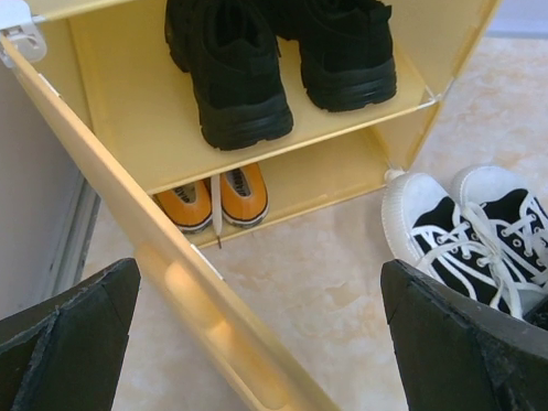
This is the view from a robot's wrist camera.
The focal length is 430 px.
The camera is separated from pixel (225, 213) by 0.539 metres.
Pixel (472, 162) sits 0.616 metres from the camera.
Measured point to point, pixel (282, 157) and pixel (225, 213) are 0.130 metres apart.
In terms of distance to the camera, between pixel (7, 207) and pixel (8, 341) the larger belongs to pixel (7, 207).
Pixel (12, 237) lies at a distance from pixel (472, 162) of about 0.609 metres.
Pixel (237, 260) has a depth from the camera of 0.542 metres.
